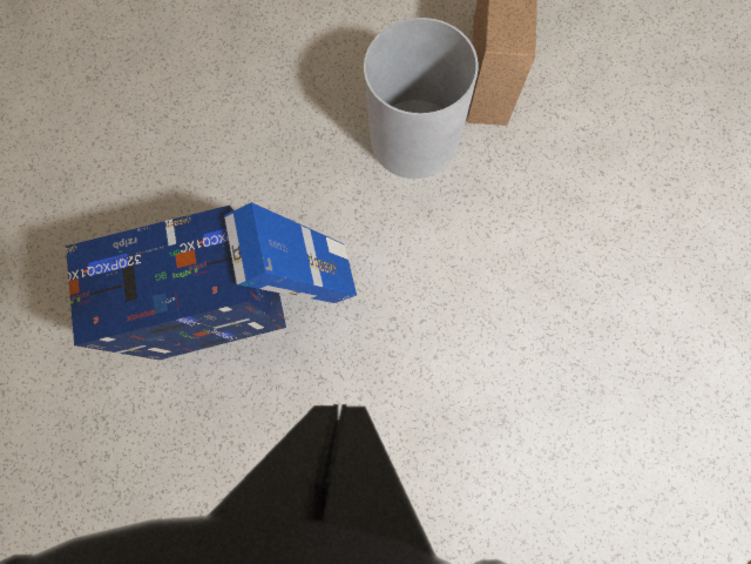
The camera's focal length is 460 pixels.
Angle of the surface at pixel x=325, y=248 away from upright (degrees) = 22
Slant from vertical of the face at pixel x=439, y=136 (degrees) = 0
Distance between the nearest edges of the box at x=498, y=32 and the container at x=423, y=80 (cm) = 0.9
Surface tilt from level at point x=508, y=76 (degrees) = 90
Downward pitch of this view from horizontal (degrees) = 76
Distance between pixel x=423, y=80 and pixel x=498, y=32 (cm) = 7.5
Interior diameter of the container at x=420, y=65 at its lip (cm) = 7.4
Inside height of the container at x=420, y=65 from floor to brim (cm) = 8.9
